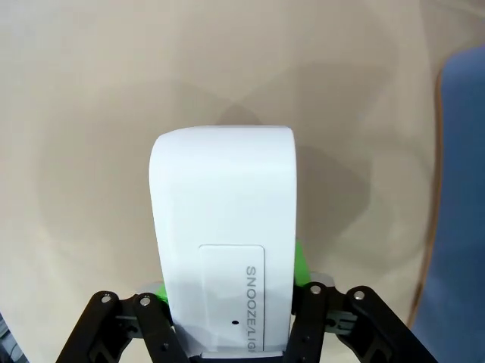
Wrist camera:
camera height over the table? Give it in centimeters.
About 15.2 cm.
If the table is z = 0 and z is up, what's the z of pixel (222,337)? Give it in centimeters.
About 7.0 cm.
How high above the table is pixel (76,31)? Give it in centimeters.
About 0.0 cm.
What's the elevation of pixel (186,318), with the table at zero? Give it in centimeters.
About 7.0 cm.
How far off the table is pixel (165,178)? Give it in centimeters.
About 7.0 cm.
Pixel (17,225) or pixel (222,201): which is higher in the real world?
Pixel (222,201).
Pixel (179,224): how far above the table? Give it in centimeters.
About 7.0 cm.
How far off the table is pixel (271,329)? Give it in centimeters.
About 6.9 cm.
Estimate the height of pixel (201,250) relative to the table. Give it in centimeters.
About 7.0 cm.
